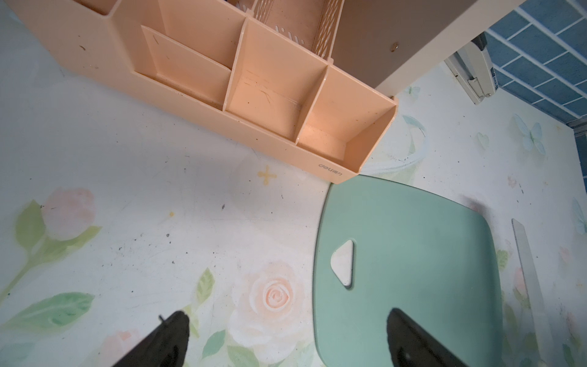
1. What direction, left or right, puts the gripper in line with the peach file organizer at (237, 70)?
A. left B. right
A.
2. How far is the pale green cutting board at (425, 266) laterally from where the fingertips are?
A. 0.207 meters to the left B. 0.207 meters to the right
B.
3. how far do the fingers have to go forward to get to the peach file organizer at (237, 70)
A. 0.165 meters B. 0.312 meters
A.
4. Does the TCP fall short of the pale green cutting board at (425, 266) after 0.4 meters along its heading?
A. No B. Yes
A.
